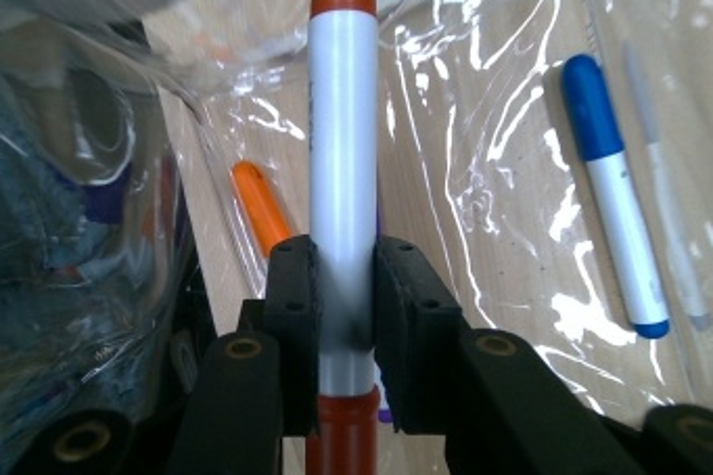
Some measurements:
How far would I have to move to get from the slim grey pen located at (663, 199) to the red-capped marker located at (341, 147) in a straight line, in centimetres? Looks like 19.4cm.
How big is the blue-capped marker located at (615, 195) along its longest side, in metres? It's about 0.134m long.
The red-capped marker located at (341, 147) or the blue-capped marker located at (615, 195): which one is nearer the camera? The red-capped marker.
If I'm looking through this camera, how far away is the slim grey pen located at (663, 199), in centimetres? Depth: 21.6cm.
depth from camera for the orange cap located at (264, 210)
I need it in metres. I'd say 0.217m.
